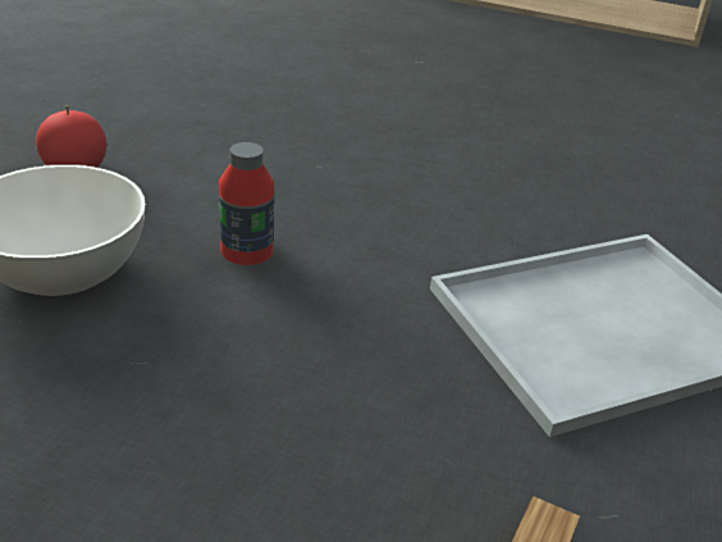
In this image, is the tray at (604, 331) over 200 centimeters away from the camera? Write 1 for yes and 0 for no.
0
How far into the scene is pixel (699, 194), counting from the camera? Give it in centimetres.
100.0 centimeters
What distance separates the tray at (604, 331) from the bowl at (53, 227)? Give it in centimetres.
52.4 centimeters
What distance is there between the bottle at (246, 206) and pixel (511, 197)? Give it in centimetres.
33.0 centimeters
